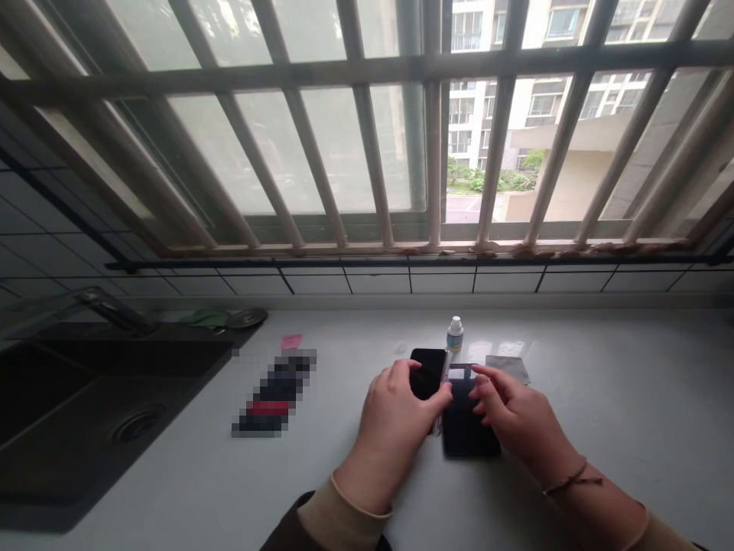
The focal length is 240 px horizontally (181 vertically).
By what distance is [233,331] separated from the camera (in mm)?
665

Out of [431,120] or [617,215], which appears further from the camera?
[617,215]

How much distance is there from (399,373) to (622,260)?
1.792ft

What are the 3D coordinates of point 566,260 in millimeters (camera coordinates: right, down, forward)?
(426, -43, 446)

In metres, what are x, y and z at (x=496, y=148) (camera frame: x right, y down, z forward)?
(0.205, -0.269, 0.355)

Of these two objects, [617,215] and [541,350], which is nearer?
[541,350]

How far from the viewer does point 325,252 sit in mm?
579

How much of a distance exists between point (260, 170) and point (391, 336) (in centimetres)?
49.1

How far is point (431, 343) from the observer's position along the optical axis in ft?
1.641

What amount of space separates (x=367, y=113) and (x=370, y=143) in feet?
0.160

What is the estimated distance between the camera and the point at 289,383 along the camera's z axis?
479 mm

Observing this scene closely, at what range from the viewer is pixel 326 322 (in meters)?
0.625

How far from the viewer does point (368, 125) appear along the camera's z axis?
38.5 cm

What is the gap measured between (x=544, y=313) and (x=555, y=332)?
2.73 inches

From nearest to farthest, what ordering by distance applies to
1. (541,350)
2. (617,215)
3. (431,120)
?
(431,120), (541,350), (617,215)

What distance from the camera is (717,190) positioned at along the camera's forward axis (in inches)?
12.46

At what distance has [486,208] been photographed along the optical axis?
42.7 cm

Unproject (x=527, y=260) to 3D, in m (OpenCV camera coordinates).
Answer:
(0.346, -0.044, 0.469)

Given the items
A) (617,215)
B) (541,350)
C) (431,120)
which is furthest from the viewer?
(617,215)

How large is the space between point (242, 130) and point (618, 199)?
0.883 metres

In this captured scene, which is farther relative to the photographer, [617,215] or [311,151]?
[617,215]

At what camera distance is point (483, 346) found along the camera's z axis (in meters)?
0.472

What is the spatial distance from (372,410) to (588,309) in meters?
0.581
